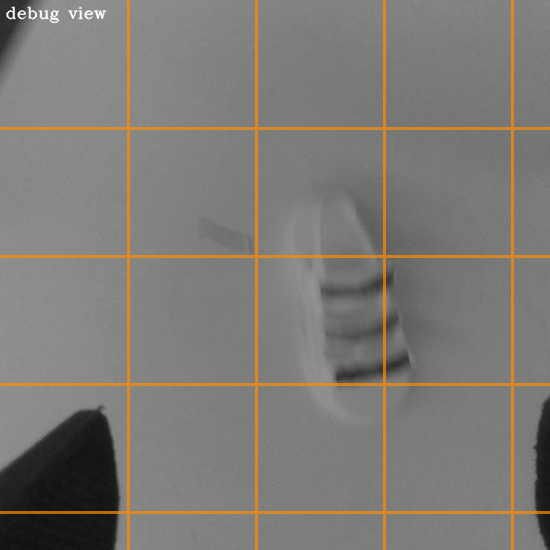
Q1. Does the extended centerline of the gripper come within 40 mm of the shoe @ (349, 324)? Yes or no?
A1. no

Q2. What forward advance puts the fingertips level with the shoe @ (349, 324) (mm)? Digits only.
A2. 207

